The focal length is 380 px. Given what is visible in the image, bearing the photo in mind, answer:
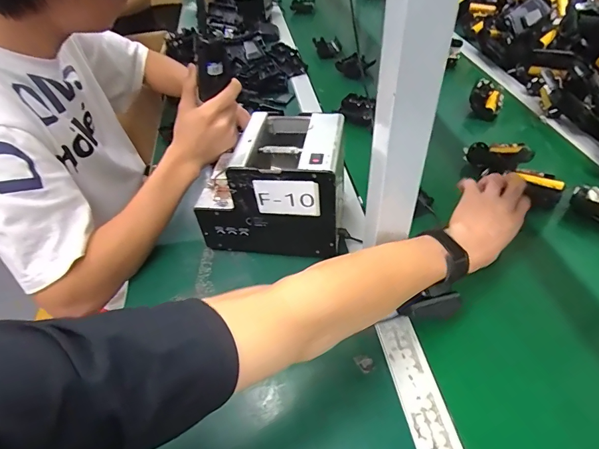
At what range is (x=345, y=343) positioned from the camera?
42.1 cm

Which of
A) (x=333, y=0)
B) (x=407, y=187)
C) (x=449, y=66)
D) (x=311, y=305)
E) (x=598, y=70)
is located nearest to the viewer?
(x=311, y=305)

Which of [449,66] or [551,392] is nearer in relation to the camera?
[551,392]

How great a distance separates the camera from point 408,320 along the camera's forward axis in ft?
1.446

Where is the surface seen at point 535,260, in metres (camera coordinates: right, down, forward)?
(0.295, 0.044, 0.479)

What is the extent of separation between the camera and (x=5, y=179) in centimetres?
41.8

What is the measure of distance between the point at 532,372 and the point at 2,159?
0.628 metres

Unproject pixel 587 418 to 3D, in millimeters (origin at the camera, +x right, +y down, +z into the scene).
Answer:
(303, 205, 404)

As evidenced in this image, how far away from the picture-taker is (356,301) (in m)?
0.298

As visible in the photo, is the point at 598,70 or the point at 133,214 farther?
the point at 598,70

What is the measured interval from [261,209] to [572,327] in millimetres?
383

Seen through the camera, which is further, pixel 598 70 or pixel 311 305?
pixel 598 70

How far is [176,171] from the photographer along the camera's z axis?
0.531m

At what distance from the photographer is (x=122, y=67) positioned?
2.474 ft

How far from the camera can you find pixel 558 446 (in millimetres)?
405

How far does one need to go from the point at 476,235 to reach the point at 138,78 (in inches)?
26.56

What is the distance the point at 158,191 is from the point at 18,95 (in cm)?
18.9

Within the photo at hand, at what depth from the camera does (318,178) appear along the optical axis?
421mm

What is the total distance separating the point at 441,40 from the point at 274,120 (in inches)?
10.89

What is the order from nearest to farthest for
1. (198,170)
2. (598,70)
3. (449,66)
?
(198,170)
(598,70)
(449,66)

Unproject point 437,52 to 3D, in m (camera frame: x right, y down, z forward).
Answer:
(0.099, -0.124, 0.277)

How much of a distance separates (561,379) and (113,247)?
554mm

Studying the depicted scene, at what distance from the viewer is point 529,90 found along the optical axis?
2.590ft
